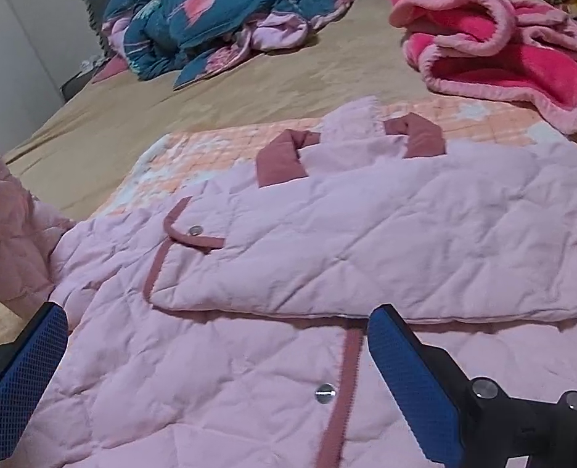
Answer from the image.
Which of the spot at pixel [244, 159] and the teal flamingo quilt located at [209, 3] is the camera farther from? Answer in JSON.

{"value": "teal flamingo quilt located at [209, 3]"}

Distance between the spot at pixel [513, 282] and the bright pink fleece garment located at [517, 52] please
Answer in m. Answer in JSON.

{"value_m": 0.477}

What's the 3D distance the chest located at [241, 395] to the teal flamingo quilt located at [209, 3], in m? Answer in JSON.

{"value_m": 1.096}

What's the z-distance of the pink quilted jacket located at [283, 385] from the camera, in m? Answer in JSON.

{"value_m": 0.267}

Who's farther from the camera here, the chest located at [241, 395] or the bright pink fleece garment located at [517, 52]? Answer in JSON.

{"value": "bright pink fleece garment"}

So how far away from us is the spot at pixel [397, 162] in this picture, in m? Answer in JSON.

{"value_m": 0.359}

